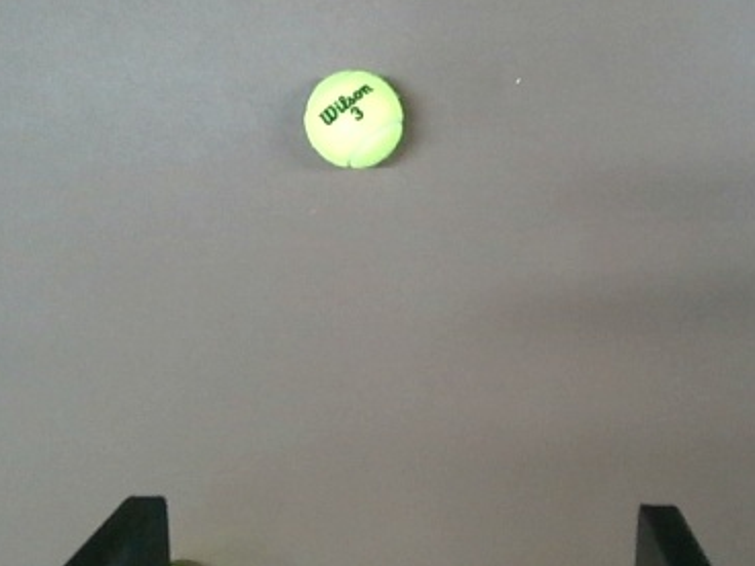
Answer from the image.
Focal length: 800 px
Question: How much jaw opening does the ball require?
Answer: 6.9 cm

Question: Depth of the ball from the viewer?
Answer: 54.1 cm

